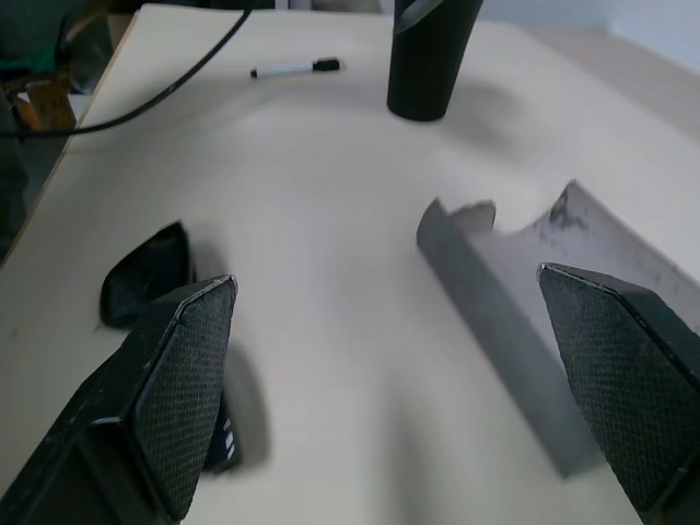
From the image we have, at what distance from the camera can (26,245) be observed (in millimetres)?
249

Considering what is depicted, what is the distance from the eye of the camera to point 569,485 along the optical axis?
17.4 centimetres

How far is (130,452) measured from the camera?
0.056 metres

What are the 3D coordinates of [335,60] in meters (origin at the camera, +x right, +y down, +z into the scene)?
(-0.014, -0.221, 0.477)

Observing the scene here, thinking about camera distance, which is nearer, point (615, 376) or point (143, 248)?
point (615, 376)

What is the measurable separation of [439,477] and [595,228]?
19.8 centimetres

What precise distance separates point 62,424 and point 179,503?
0.076 feet

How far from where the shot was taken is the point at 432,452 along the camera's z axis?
179 millimetres

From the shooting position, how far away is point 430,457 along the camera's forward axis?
17.7 cm

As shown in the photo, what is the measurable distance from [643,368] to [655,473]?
0.050 ft

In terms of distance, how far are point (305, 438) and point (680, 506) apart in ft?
0.460

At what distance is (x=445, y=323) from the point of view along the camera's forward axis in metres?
0.230

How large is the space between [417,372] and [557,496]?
7.4cm

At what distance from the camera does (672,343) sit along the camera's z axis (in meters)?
0.063

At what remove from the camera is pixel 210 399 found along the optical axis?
82 millimetres

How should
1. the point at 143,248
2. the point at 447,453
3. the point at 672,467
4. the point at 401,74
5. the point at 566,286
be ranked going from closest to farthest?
the point at 672,467 → the point at 566,286 → the point at 447,453 → the point at 143,248 → the point at 401,74

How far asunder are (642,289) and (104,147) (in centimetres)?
35.7

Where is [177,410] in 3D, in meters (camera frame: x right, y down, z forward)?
(-0.026, 0.023, 0.067)

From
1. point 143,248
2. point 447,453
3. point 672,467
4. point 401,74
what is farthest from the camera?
point 401,74

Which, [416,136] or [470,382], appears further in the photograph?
[416,136]

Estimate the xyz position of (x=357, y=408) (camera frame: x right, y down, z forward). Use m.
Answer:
(0.004, 0.065, 0.190)

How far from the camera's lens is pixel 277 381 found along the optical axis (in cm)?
19.7

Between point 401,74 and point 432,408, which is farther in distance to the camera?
point 401,74
